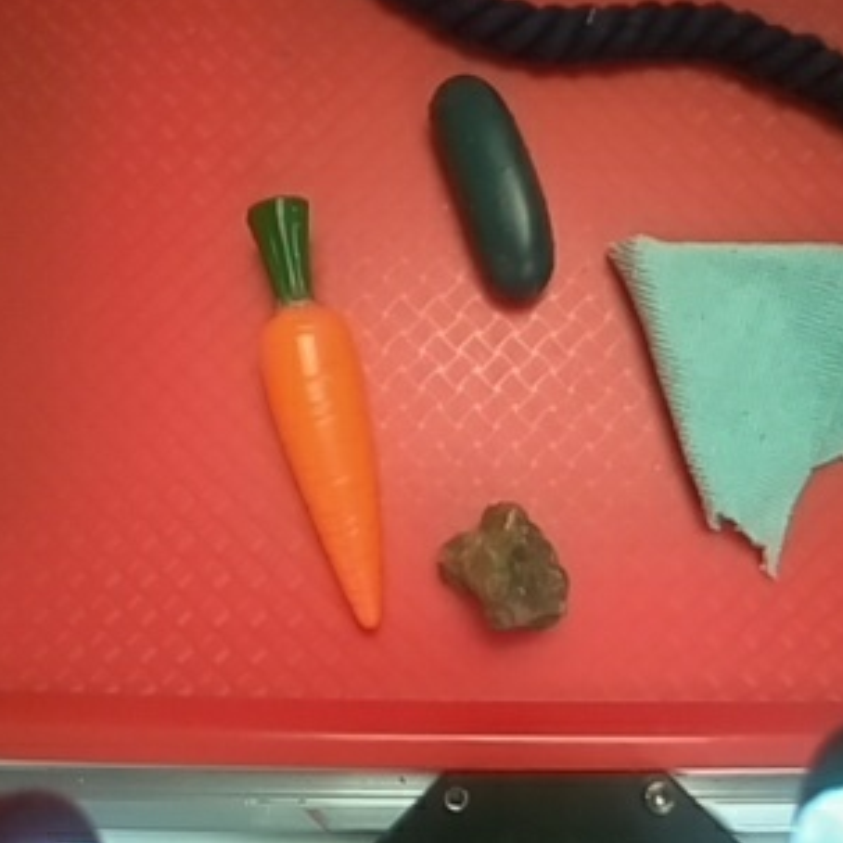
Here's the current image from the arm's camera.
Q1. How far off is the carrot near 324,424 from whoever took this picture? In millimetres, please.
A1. 264 millimetres

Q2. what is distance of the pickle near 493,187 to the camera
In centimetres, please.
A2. 27.0 centimetres

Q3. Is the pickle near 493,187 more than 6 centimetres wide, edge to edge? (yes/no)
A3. No

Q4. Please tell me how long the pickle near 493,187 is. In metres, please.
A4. 0.072 metres

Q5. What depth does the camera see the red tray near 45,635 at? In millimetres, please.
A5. 277 millimetres

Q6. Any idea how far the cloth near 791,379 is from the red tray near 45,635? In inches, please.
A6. 9.4 inches

